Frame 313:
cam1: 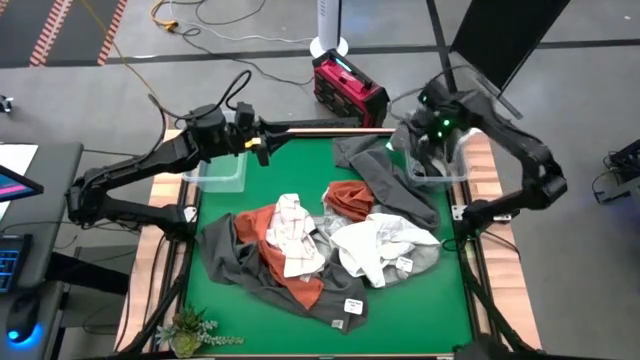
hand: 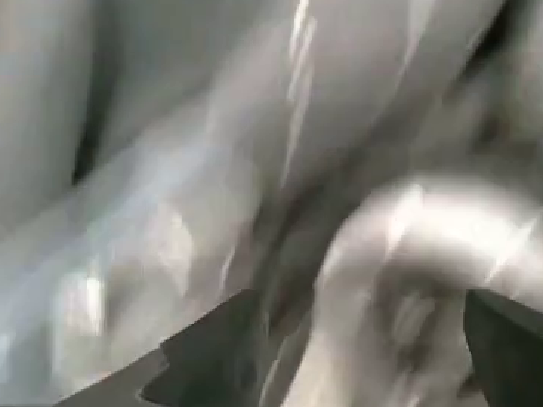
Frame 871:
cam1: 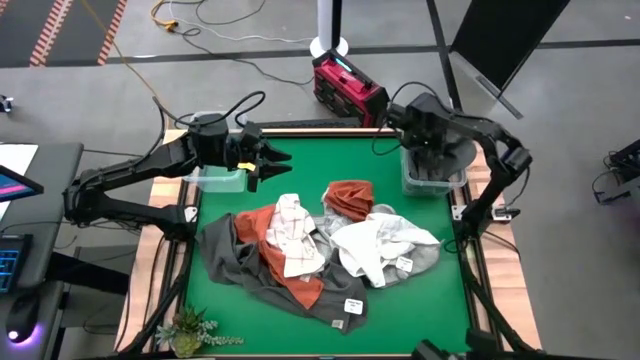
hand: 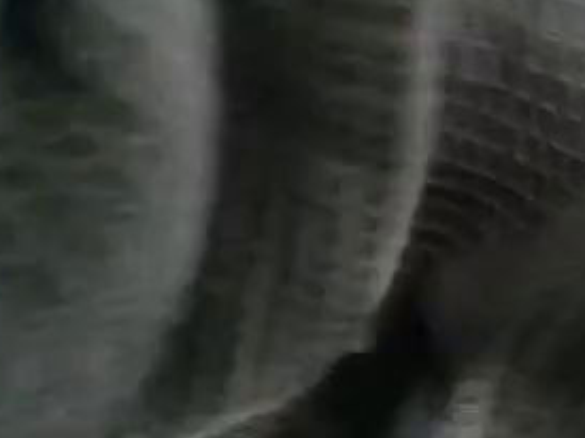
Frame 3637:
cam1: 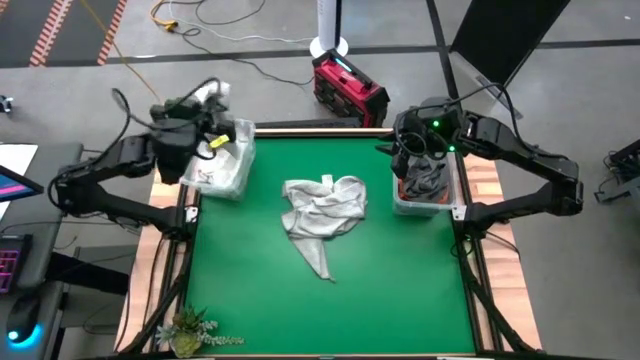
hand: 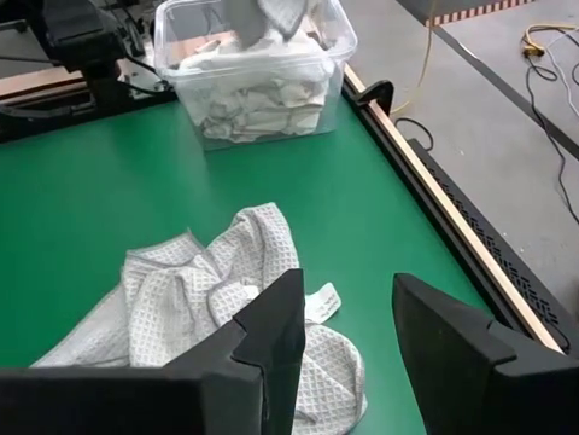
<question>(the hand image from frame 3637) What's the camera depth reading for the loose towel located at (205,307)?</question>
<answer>The depth is 42.3 centimeters.</answer>
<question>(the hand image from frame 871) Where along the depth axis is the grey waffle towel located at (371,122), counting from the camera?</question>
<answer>Roughly 7.7 centimeters.</answer>
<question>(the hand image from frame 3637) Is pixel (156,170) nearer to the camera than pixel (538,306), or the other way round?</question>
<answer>Pixel (156,170) is in front.</answer>
